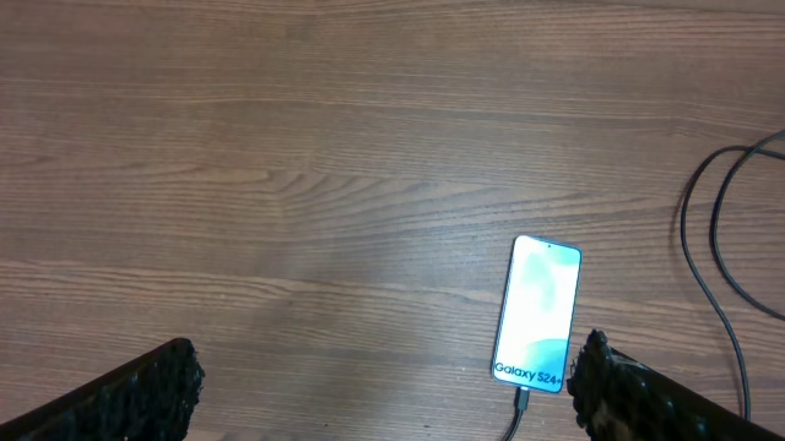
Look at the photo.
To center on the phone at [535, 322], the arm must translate right.
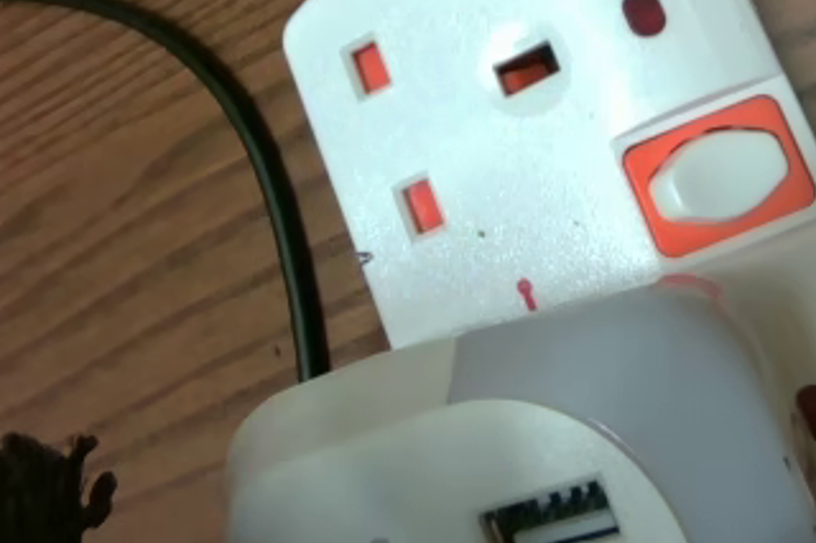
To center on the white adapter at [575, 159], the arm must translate right.
